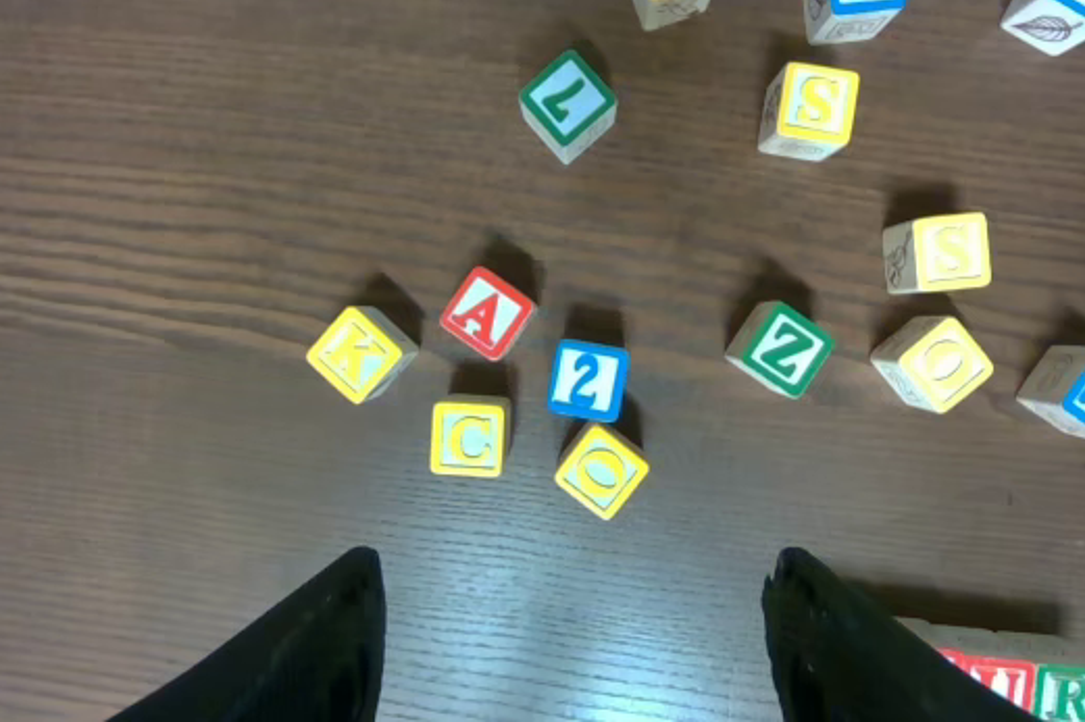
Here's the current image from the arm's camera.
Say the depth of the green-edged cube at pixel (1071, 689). 279mm
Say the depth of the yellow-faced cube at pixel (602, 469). 279mm
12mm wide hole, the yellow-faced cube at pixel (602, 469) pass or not No
